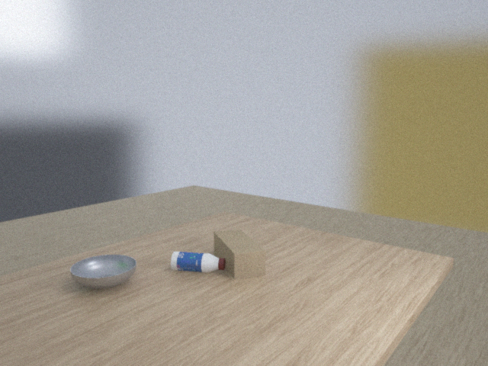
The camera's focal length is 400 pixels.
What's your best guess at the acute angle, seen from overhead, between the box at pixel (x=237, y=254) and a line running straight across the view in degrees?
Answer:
About 71 degrees.
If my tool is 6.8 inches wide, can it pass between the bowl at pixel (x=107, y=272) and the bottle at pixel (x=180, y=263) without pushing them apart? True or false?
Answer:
False.
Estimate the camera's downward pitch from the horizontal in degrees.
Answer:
About 10 degrees.
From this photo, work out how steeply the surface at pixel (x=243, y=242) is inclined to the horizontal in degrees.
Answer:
About 0 degrees.
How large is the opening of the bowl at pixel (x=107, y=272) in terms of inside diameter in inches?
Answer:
About 5.7 inches.
